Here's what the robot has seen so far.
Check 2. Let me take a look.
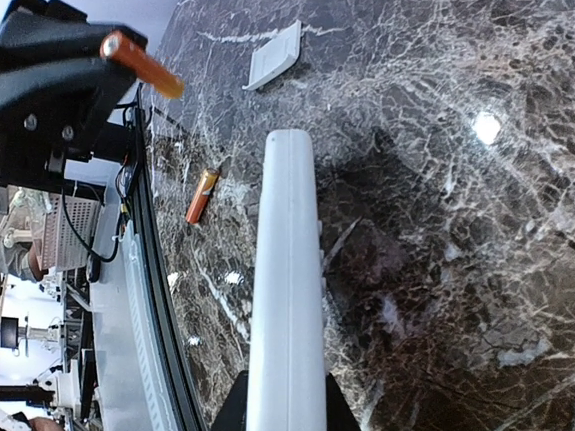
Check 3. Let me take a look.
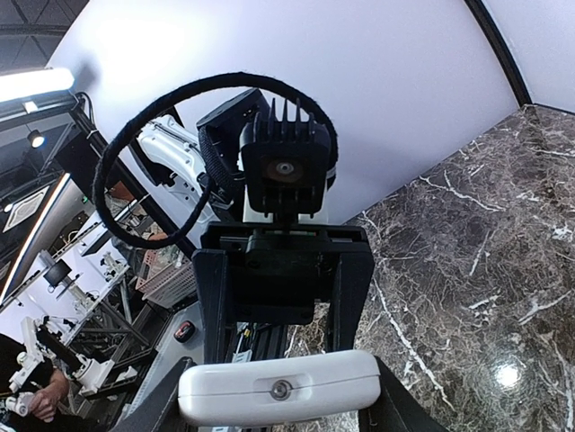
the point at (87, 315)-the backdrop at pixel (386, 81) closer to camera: the backdrop at pixel (386, 81)
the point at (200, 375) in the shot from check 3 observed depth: 6.7cm
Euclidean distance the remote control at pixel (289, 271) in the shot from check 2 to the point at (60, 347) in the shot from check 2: 352.5cm
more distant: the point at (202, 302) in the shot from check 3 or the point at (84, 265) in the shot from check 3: the point at (84, 265) in the shot from check 3
